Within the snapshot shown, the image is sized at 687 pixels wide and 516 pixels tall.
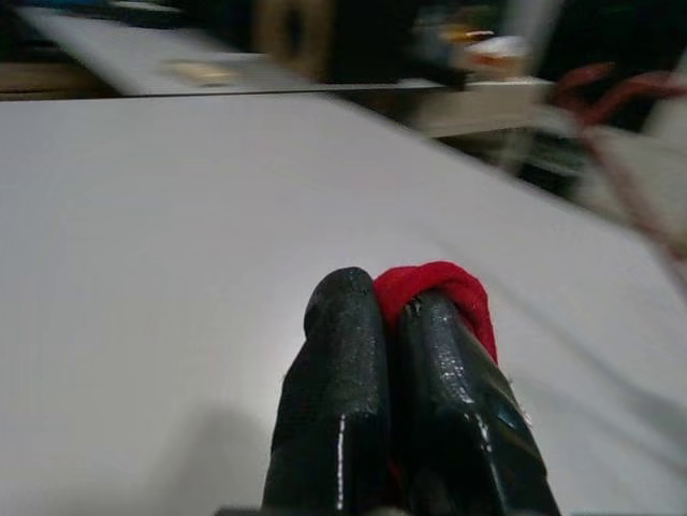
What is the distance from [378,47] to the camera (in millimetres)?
892

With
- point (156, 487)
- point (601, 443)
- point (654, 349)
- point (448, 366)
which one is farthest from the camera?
point (654, 349)

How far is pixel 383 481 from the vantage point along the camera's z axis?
62mm

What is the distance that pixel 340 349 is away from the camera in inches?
2.56

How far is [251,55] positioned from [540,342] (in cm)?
89.6

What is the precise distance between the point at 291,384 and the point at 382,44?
3.115 feet

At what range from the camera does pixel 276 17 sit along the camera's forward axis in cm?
89.1

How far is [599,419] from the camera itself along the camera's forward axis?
0.25m

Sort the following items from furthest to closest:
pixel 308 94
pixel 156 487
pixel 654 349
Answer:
pixel 308 94 → pixel 654 349 → pixel 156 487

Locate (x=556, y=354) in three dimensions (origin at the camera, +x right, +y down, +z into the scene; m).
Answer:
(0.141, 0.063, 0.293)

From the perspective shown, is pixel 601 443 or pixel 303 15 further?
pixel 303 15

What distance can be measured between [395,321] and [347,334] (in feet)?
0.04

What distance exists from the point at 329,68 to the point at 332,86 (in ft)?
0.11

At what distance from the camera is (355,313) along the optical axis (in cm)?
7.3

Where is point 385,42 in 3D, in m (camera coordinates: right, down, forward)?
(0.081, -0.446, 0.897)

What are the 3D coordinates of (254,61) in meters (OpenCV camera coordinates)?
(-0.191, -0.411, 0.909)

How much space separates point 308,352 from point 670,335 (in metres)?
0.37

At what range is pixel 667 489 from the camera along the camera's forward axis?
0.714 ft

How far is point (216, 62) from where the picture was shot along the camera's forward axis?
865 mm

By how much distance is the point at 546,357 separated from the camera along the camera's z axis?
28.8 centimetres

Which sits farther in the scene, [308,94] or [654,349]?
[308,94]

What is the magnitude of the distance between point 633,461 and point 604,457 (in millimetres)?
16

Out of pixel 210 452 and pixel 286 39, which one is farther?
pixel 286 39
